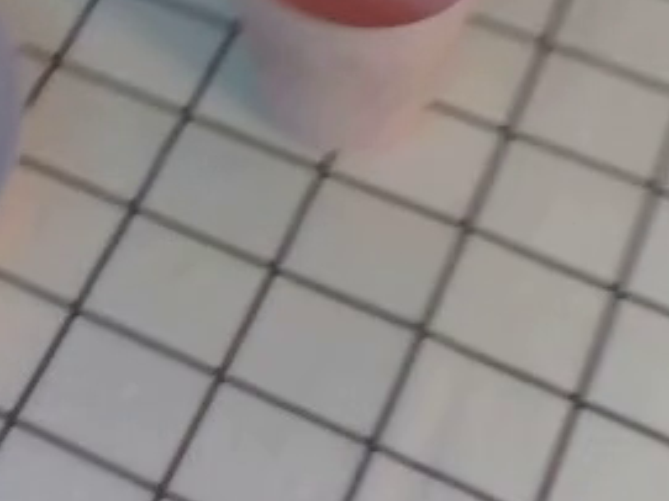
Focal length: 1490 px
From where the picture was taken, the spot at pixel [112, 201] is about 48cm away.
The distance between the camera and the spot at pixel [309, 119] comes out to 48cm.
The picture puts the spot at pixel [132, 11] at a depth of 52cm.
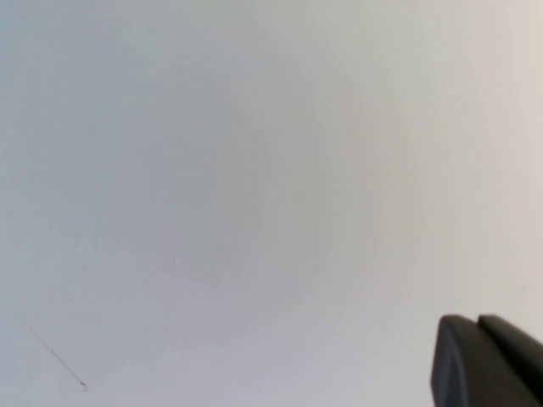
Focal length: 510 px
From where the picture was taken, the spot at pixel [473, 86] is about 41cm away.
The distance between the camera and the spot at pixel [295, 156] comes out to 41cm.
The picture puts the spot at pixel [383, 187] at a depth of 42cm.
